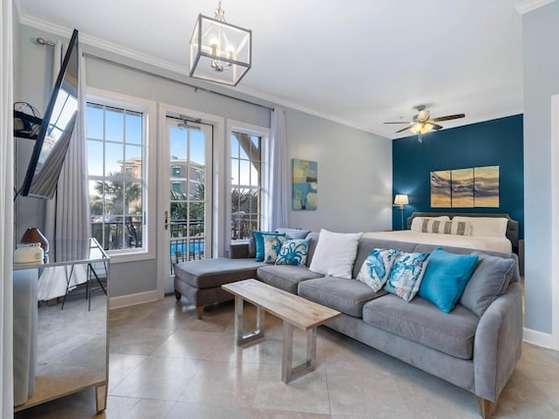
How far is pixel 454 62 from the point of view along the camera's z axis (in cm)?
330

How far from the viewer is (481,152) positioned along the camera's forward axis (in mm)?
5261

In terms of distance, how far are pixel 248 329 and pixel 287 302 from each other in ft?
2.66

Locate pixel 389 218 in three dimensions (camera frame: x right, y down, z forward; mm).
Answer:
(2655, 214, 6629)

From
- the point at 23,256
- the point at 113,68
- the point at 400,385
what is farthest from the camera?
the point at 113,68

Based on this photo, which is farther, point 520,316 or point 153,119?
point 153,119

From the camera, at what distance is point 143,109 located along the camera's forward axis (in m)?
3.33

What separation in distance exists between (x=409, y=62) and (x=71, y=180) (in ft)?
12.9

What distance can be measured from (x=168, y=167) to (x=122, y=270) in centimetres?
133

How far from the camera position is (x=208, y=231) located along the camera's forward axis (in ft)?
12.8

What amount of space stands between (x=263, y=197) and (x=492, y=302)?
3.29 m

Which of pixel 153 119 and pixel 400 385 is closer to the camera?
pixel 400 385

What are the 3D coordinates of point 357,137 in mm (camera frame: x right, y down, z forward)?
(1630, -1504, 5779)

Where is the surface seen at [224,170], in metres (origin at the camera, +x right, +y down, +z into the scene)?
(-0.77, -0.55, 3.91)

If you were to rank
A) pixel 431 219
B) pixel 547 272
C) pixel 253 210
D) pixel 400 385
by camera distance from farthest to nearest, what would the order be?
pixel 431 219 > pixel 253 210 > pixel 547 272 > pixel 400 385

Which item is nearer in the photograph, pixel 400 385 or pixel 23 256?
pixel 23 256

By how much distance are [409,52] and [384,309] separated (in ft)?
9.32

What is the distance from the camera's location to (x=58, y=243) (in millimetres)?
2090

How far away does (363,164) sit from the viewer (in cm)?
592

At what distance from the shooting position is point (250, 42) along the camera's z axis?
184cm

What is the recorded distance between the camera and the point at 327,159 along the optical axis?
17.2 feet

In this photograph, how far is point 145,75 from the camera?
3.31 meters

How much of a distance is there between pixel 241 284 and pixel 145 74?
8.94 feet
